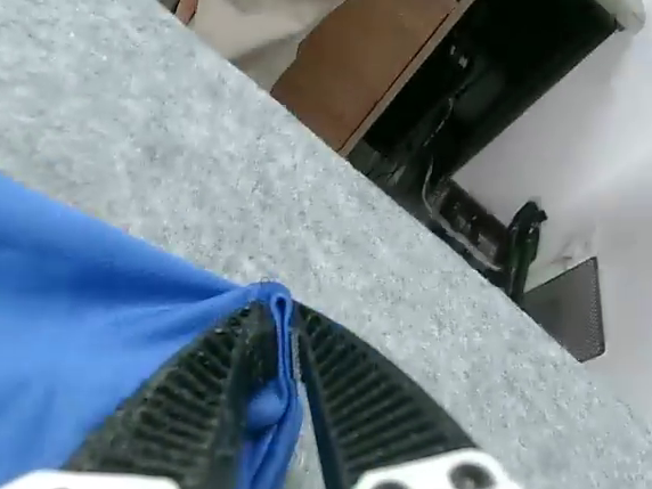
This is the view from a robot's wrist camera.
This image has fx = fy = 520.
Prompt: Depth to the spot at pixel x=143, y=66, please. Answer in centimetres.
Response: approximately 20.6 cm

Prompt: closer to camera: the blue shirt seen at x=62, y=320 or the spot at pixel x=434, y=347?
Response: the blue shirt seen at x=62, y=320

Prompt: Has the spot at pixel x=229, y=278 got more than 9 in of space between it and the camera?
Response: no

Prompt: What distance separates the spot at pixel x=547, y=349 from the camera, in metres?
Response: approximately 0.246 m

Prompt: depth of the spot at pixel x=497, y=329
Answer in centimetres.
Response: approximately 23.3 cm

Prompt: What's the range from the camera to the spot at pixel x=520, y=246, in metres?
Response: approximately 1.260 m

